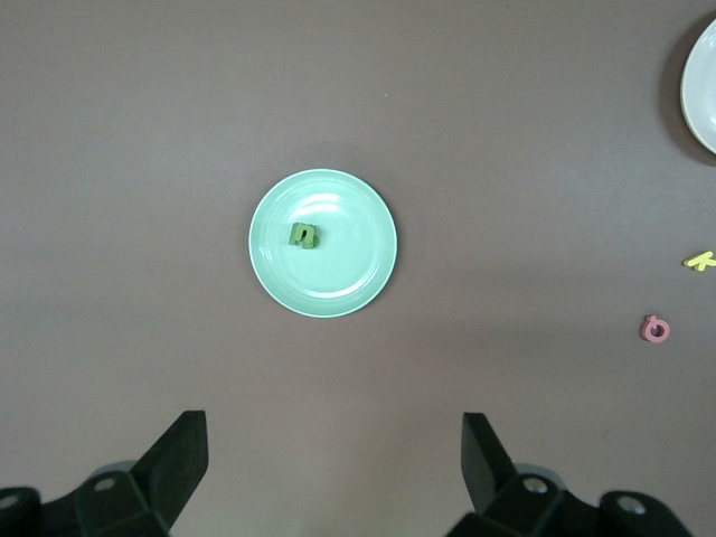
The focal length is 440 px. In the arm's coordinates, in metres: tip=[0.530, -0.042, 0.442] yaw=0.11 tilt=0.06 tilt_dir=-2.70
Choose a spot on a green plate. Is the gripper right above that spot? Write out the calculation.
Green plate: at (358, 279)
Going straight down, the gripper lands at: (371, 285)
Offset right in the picture ≈ -0.019 m
Offset up in the picture ≈ 0.007 m
Picture right, in the arm's axes = (cos(yaw), sin(yaw)) = (cos(0.11), sin(0.11)) = (0.994, 0.110)
Picture up, in the arm's axes = (-sin(yaw), cos(yaw)) = (-0.110, 0.994)
Move = offset right * picture right + offset up * picture up = -0.019 * (0.994, 0.110) + 0.007 * (-0.110, 0.994) = (-0.020, 0.005) m
New position = tip + move = (0.530, -0.042) + (-0.020, 0.005) = (0.510, -0.037) m
Distance to move = sqrt((-0.020)^2 + 0.005^2) = 0.021 m
Lined up (within 0.02 m)? 0.021 >= 0.02, so no
